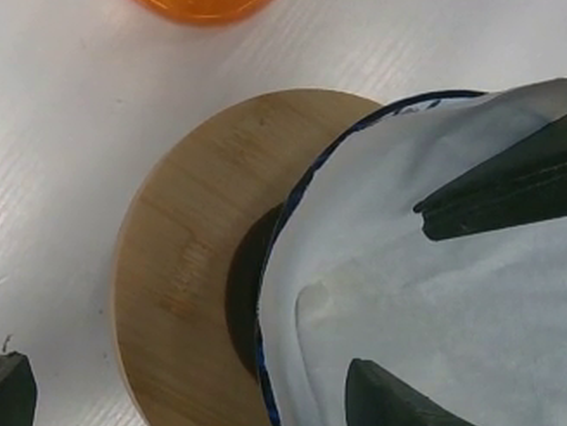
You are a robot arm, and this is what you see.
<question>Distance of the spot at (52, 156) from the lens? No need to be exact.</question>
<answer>approx. 26 cm</answer>
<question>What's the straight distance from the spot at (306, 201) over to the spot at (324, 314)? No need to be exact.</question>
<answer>approx. 3 cm</answer>
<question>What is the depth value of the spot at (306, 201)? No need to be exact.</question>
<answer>approx. 14 cm</answer>
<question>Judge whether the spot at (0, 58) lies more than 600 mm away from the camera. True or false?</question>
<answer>false</answer>
